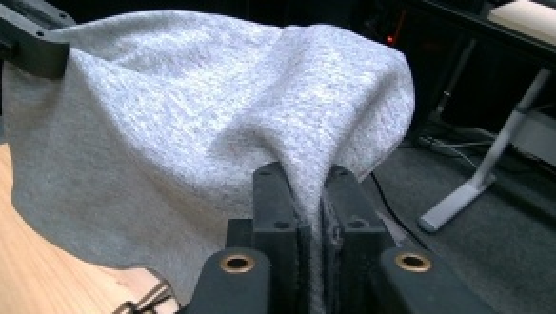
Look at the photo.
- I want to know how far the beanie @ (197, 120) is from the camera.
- About 16.8 centimeters.
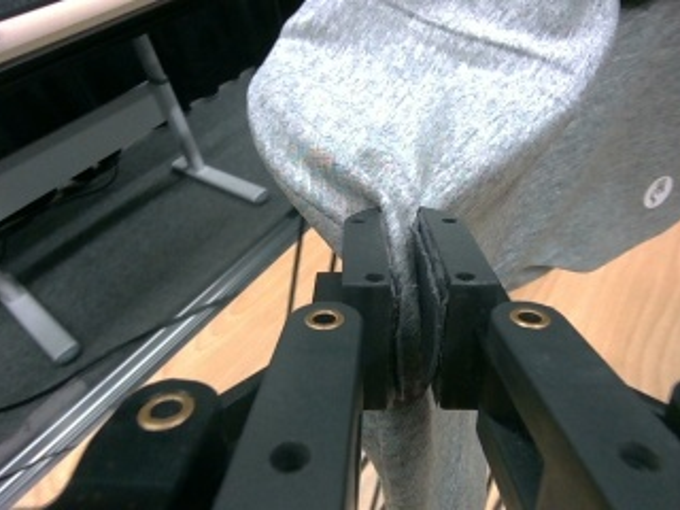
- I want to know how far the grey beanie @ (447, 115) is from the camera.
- About 13.9 centimeters.
